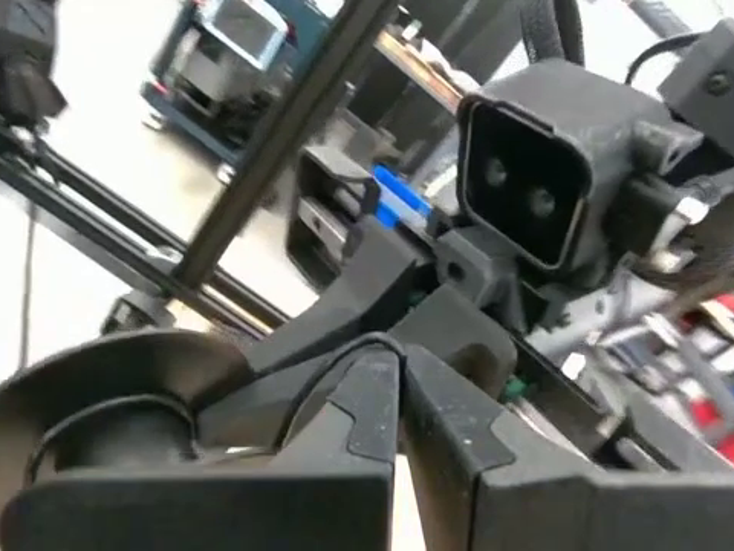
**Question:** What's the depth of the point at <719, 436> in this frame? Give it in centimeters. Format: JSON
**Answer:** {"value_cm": 299.3}

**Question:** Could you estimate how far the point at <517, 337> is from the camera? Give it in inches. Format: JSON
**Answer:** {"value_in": 5.7}

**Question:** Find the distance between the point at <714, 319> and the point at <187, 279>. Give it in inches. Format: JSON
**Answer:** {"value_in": 158.5}

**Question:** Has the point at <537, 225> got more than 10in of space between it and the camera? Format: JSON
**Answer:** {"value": false}

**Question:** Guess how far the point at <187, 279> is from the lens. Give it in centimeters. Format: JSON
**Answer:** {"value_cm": 53.0}

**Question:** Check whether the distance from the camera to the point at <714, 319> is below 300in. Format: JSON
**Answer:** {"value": true}

